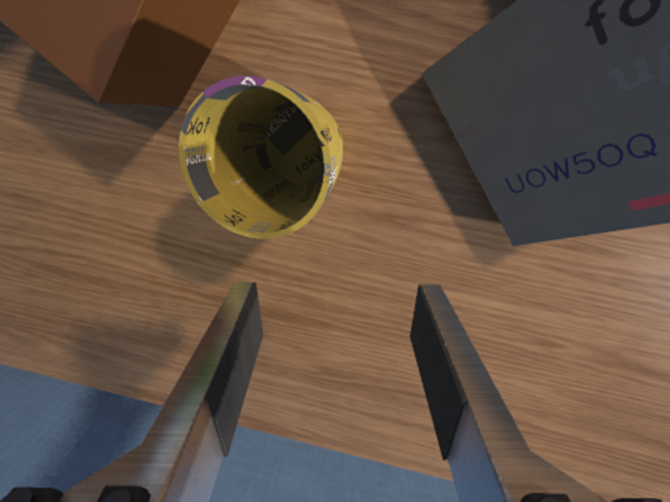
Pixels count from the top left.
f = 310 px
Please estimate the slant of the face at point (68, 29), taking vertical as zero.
roughly 90 degrees
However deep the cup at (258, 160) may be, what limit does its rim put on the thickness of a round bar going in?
roughly 2.2 inches
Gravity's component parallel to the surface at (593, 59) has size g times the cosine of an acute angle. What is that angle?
roughly 52 degrees
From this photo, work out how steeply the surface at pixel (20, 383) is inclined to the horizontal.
roughly 90 degrees
